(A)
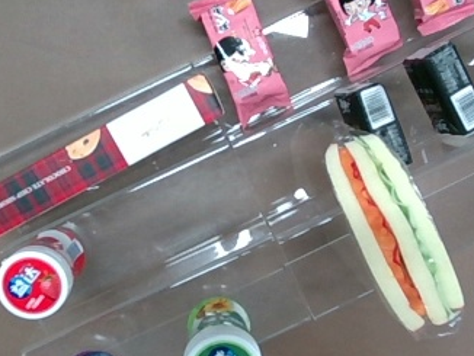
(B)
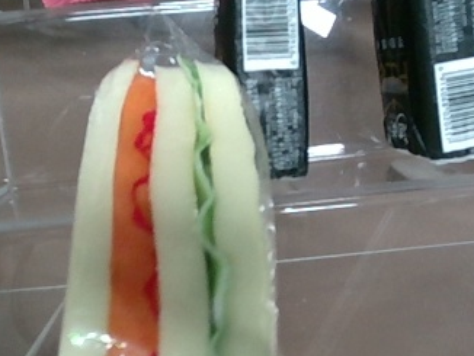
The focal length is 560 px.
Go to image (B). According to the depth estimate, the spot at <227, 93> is 16.3 centimeters from the camera.
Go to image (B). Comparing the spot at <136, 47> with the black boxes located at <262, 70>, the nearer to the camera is the black boxes located at <262, 70>.
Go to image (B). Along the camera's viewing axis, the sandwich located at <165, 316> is 13.1 centimeters out.
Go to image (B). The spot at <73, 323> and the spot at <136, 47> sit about 22.7 centimeters from each other.
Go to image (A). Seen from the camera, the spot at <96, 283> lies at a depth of 59.1 centimeters.
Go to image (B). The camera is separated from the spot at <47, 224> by 21.9 centimeters.
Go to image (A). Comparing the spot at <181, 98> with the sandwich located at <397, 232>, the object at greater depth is the spot at <181, 98>.
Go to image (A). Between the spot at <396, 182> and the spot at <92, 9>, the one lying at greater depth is the spot at <92, 9>.
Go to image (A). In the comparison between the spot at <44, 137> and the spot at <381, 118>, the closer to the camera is the spot at <381, 118>.
